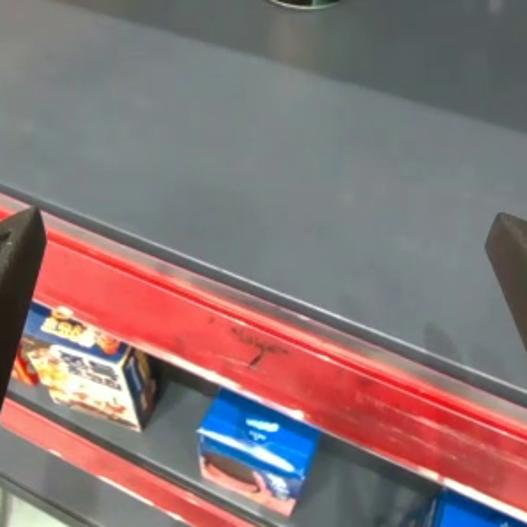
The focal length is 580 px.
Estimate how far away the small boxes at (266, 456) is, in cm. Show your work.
Actual span ~ 8.8 cm
Edges: (201, 427), (309, 476)
Span in pixels = sqrt((309 - 201)**2 + (476 - 427)**2) = 119 px
Depth = focal length * actual span / span in pixels = 580 * 8.8 / 119 = 42.9 cm
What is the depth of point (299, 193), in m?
0.297
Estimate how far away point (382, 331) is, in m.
0.250
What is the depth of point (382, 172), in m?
0.305
